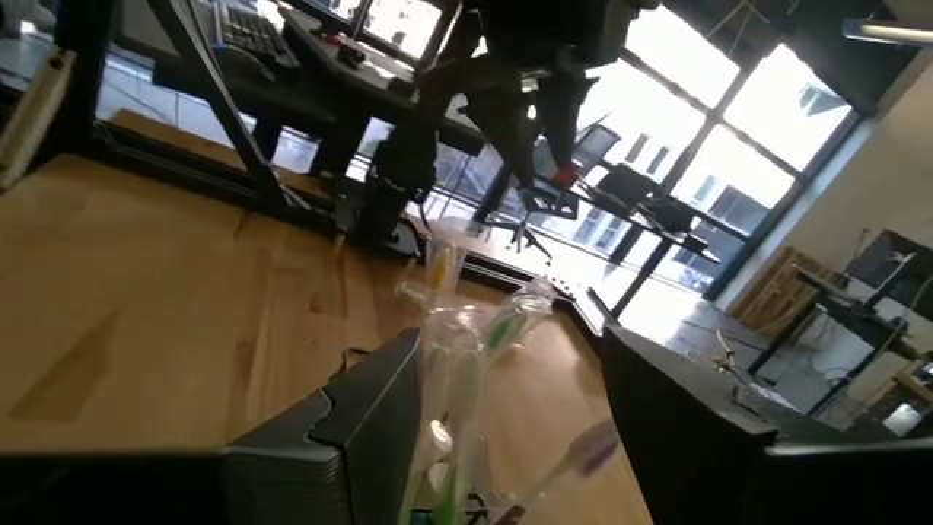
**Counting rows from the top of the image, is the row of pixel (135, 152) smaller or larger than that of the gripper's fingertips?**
smaller

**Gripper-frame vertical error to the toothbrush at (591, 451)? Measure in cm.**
down: 11

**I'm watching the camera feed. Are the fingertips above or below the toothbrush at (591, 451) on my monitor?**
above

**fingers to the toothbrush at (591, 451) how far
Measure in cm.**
14

